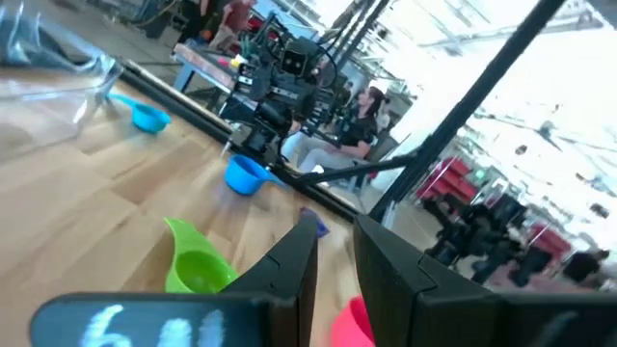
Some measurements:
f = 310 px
(1) Tell the distance of the fingers tips to the red cup @ (352, 332). No need to be exact.
Solution: about 11 in
